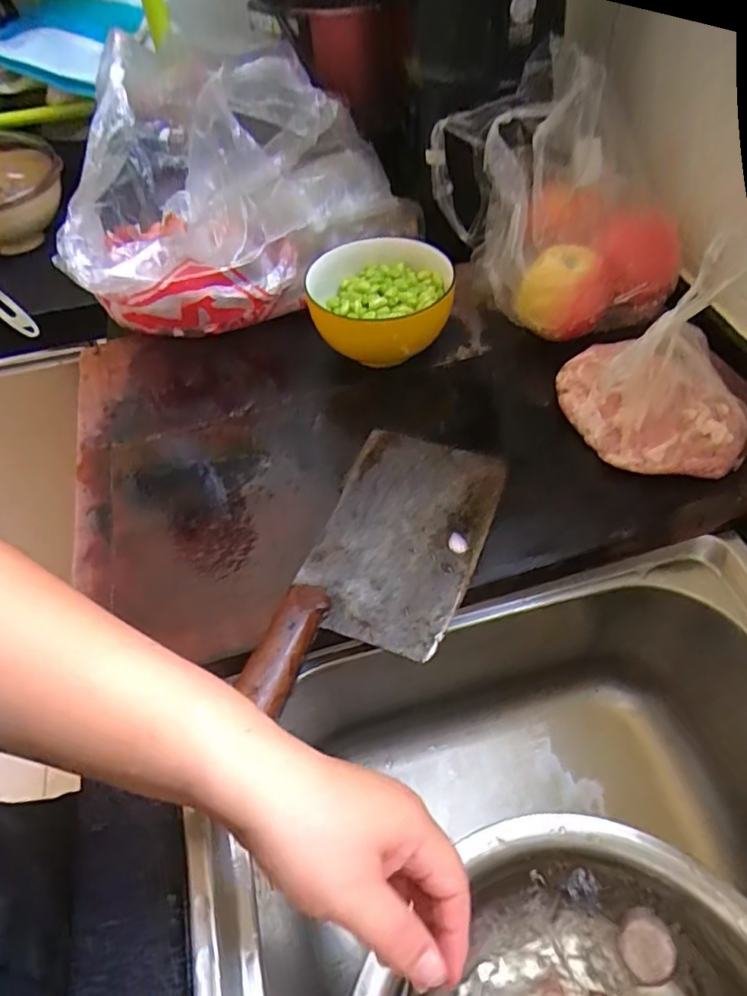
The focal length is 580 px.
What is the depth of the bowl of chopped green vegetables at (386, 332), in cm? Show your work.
Edges: (305, 300), (453, 300)
Physical span ≈ 13.9 cm
Span in pixels = 453 − 305 = 148 px
Depth = focal length × physical span / span in pixels = 580 × 13.9 / 148 = 54.5 cm
